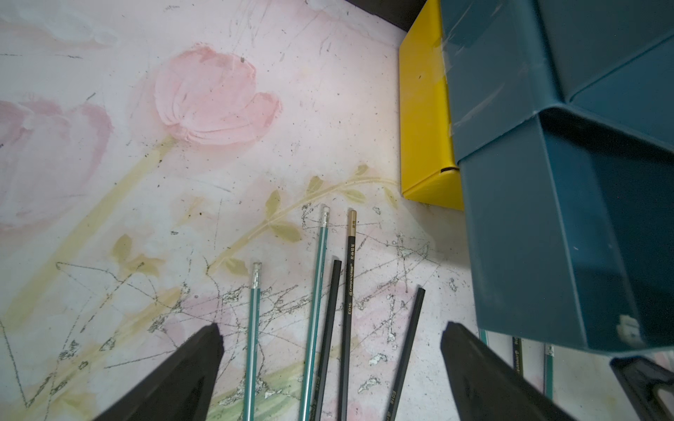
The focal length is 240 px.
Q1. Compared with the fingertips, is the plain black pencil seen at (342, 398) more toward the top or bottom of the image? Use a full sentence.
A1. The plain black pencil seen at (342, 398) is closer to the bottom edge than the fingertips.

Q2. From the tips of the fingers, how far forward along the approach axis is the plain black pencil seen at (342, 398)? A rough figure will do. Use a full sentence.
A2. Along the gripper's pointing direction, the plain black pencil seen at (342, 398) lies ahead of the fingertips by 4 cm.

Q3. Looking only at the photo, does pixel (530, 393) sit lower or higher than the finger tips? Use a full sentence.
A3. In the photo, pixel (530, 393) appears lower than the finger tips.

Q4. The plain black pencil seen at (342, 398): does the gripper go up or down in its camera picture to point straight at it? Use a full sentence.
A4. For the fingers to point right at the plain black pencil seen at (342, 398), the wrist-cam view says move down.

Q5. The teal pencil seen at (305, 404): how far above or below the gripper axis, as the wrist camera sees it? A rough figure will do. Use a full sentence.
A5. The vertical component of the teal pencil seen at (305, 404)'s offset from the gripper axis, in the wrist image, is 12 cm down.

